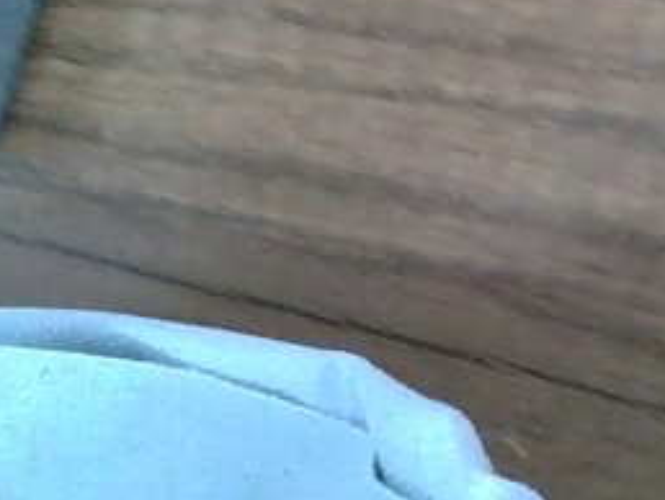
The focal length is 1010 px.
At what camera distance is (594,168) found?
0.471ft

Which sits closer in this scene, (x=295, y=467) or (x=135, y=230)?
(x=295, y=467)

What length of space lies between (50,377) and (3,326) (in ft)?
0.044

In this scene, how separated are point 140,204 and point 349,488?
7.9 cm

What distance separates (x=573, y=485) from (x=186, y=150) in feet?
0.271

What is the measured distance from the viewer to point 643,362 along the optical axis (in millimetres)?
141

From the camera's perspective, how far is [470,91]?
0.497 feet

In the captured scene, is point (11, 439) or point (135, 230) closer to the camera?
point (11, 439)

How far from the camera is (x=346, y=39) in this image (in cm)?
16.0

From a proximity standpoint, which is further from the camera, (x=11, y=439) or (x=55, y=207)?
(x=55, y=207)

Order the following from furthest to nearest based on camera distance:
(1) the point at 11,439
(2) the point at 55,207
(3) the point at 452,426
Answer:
(2) the point at 55,207 > (1) the point at 11,439 > (3) the point at 452,426

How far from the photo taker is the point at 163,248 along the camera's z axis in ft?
0.568

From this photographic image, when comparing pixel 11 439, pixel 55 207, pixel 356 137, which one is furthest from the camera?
pixel 55 207

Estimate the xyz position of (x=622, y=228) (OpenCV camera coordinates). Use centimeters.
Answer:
(4.2, -0.3, 14.2)

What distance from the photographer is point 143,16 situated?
0.576 ft

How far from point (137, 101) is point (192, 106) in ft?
0.035

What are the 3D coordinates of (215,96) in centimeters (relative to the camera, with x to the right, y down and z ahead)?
(-1.9, -2.5, 17.0)

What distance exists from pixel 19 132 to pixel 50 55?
1.5 cm

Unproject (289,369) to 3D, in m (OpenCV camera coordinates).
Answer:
(-0.005, 0.014, 0.123)

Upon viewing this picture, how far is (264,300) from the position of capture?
0.165 meters

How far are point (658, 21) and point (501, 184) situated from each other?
0.108ft

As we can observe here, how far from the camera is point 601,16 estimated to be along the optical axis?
5.65 inches

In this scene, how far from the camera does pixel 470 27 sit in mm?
152
